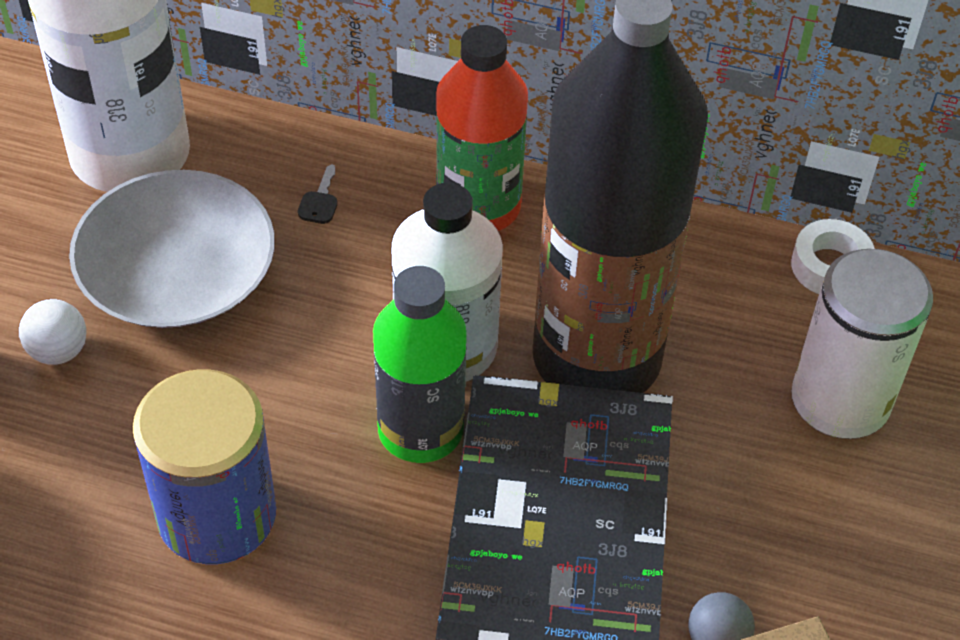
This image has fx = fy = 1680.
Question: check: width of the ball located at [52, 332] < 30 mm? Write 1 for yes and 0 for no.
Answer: 0

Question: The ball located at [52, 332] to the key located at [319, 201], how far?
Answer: 220 mm

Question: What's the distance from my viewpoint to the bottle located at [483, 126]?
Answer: 1102 mm

